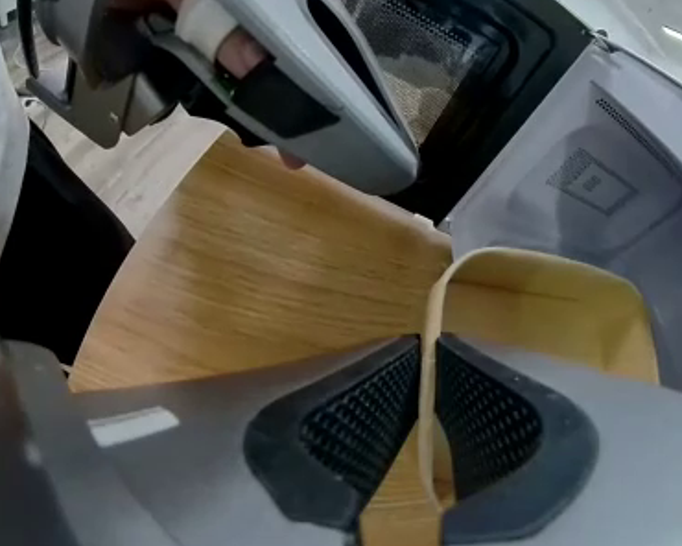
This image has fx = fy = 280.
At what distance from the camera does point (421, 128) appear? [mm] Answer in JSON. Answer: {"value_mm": 219}
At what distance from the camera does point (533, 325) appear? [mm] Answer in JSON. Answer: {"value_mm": 139}
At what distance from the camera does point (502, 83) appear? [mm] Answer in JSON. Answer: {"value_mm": 149}
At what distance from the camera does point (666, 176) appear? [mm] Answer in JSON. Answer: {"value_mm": 152}
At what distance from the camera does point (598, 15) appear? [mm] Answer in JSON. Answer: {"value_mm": 1984}
